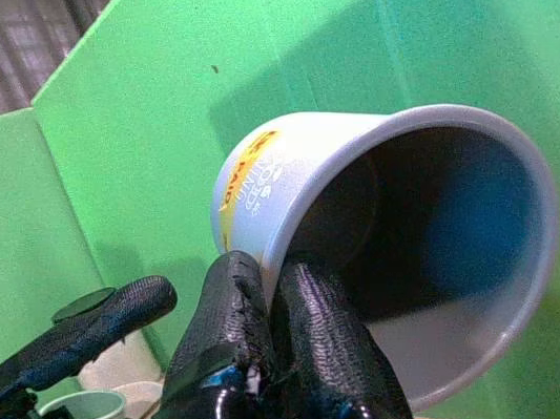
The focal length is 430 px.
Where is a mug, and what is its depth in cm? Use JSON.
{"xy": [306, 172], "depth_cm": 8.7}
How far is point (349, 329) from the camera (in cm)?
6.7
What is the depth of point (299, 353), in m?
0.067
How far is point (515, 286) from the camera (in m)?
0.103
